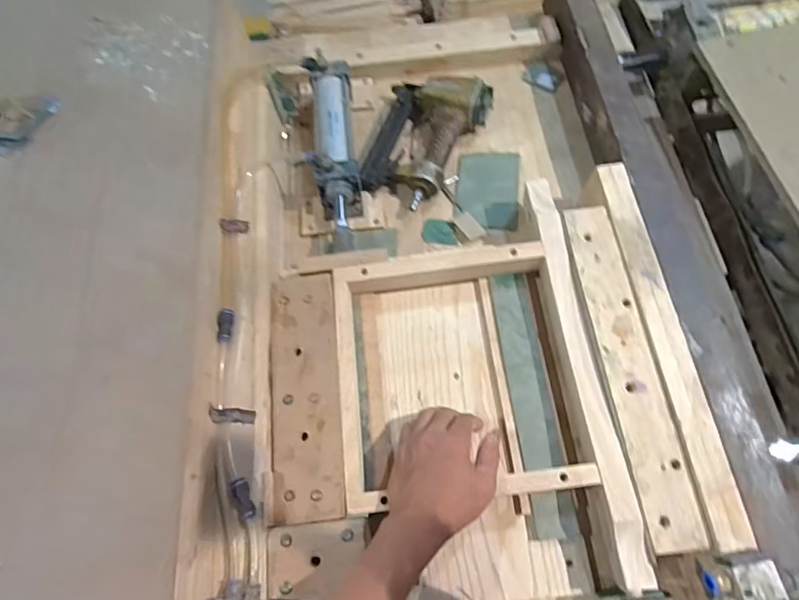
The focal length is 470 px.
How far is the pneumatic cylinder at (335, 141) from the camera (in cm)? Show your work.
Edges: (320, 55), (339, 252)
Real span ≈ 29.2 cm
Span in pixels = √((339 − 320)² + (252 − 55)²) = 198 px
Depth = focal length × real span / span in pixels = 470 × 29.2 / 198 = 69.3 cm
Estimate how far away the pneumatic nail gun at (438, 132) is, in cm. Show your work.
Edges: (472, 77), (410, 210)
Real span ≈ 22.6 cm
Span in pixels = √((472 − 410)² + (210 − 77)²) = 147 px
Depth = focal length × real span / span in pixels = 470 × 22.6 / 147 = 72.3 cm
